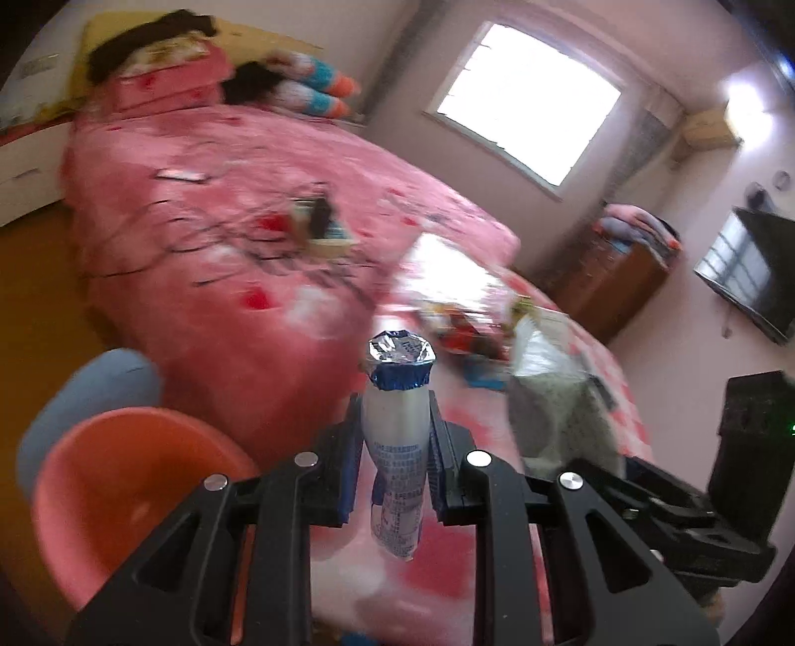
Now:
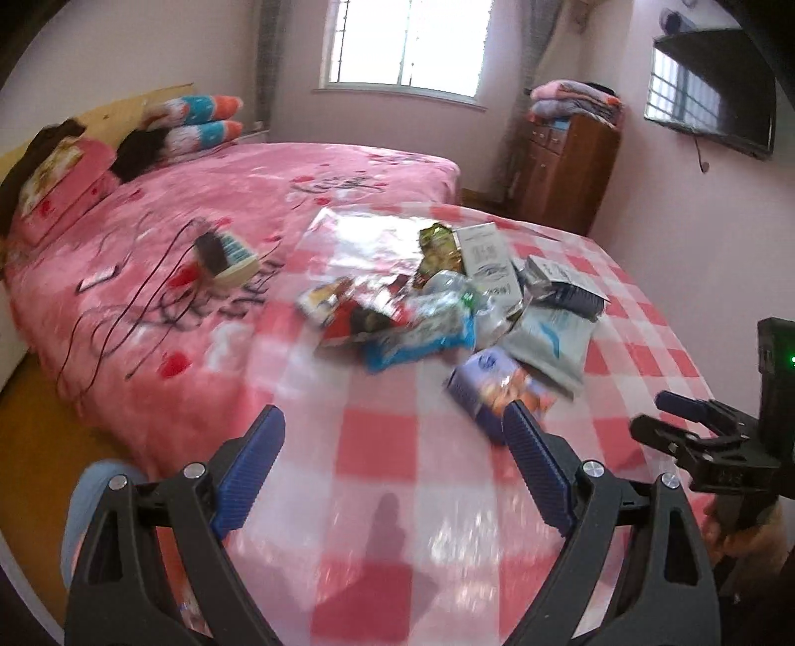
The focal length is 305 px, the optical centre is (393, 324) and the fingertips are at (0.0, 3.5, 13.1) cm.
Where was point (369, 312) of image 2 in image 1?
[490, 342]
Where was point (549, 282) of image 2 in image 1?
[590, 375]
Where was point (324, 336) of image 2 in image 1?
[440, 344]
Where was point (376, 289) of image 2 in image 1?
[483, 325]
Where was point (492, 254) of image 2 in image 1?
[558, 337]
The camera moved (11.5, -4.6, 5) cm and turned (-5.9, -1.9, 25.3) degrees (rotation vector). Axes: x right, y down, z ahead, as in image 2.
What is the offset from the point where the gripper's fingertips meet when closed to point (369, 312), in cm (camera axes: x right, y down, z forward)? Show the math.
Match in image 1: (490, 342)
Lens distortion: small
Without the rotation = (490, 342) rotated by (5.9, 1.9, -25.3) degrees = (493, 265)
Parallax in x = 493 - 369 = 124 px
Pixels from centre = 493 - 393 = 100 px
Depth = (focal length * move right - pixels from centre * move ahead) / parallax = (305 * 11.5 - 100 * 5) / 124 = (3507.5 - 500) / 124 = 3007.5 / 124 = 24.3 cm
Right of the camera = (x - centre x) * depth / focal length = (369 - 393) * 24.3 / 305 = -1.9 cm
Down from the camera = (y - centre y) * depth / focal length = (312 - 324) * 24.3 / 305 = -1.0 cm
From the fingertips = (right, down, depth) - fingertips = (-1.9, -1.0, 24.3) - (0.0, 3.5, 13.1) = (-1.9, -4.5, 11.2) cm
Would the fingertips close on that exact spot? no
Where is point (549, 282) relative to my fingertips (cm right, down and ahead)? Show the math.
Match in image 1: (590, 375)
Lens distortion: too large to triangulate
Estimated depth ~ 29.5 cm
Right of the camera ~ 16.8 cm
Down from the camera ~ -4.5 cm
From the fingertips = (right, down, depth) - fingertips = (16.8, -4.5, 29.5) - (0.0, 3.5, 13.1) = (16.8, -8.0, 16.4) cm
Would the fingertips close on that exact spot? no
